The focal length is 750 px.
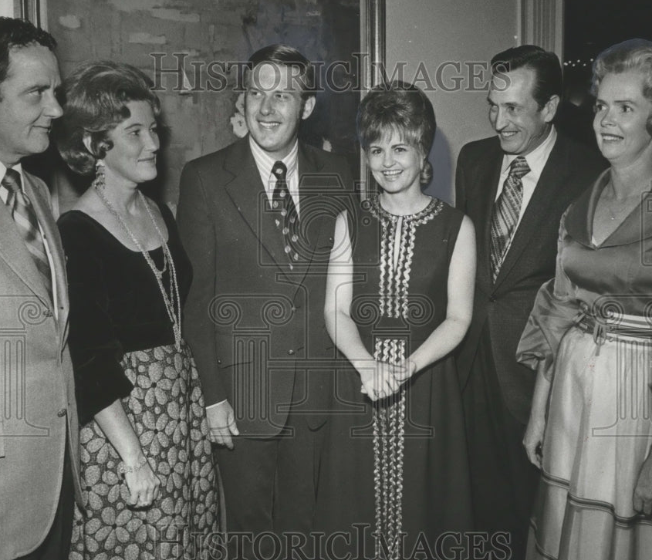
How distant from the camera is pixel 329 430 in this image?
2.30 m

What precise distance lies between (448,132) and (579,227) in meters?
0.49

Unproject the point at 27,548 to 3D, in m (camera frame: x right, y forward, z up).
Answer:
(-0.84, 2.12, -0.76)

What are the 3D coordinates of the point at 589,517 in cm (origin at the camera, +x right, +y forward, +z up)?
(78, 224, -70)

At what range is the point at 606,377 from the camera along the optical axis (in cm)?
223

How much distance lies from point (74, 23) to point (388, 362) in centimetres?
136

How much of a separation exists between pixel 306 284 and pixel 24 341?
0.83 m

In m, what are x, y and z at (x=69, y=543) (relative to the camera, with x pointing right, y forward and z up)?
(-0.76, 2.23, -0.78)

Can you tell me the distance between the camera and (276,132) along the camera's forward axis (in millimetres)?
2252

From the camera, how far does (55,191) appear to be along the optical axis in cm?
222

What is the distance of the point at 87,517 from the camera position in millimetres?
2163

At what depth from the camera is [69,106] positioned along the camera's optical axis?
217cm

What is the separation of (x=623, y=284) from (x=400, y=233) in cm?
67

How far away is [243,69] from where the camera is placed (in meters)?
2.26

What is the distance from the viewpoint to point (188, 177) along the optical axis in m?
2.26

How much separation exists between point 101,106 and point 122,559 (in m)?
1.32

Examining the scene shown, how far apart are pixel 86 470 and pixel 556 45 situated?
191 cm

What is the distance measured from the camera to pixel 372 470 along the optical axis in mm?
2297
